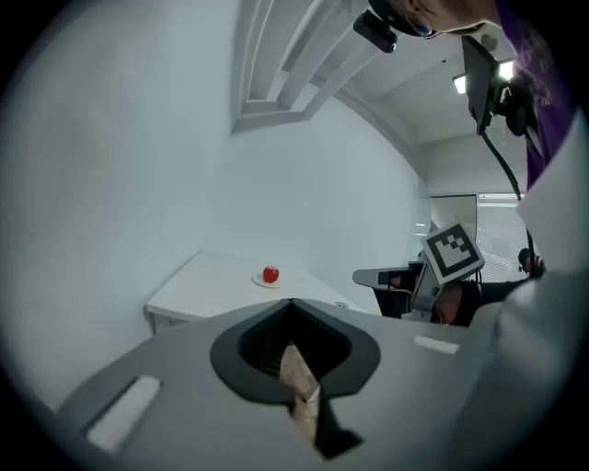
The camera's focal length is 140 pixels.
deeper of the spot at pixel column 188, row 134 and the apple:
The apple
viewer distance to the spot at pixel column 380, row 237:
142cm
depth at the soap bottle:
Not found
